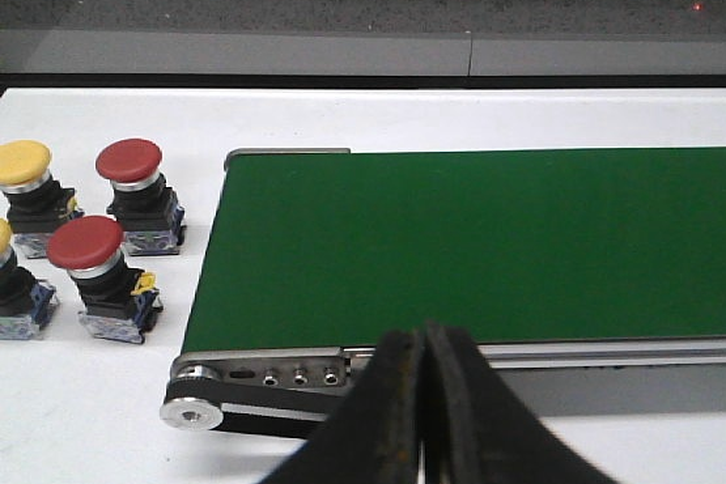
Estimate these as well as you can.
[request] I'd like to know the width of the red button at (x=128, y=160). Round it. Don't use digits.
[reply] Four centimetres
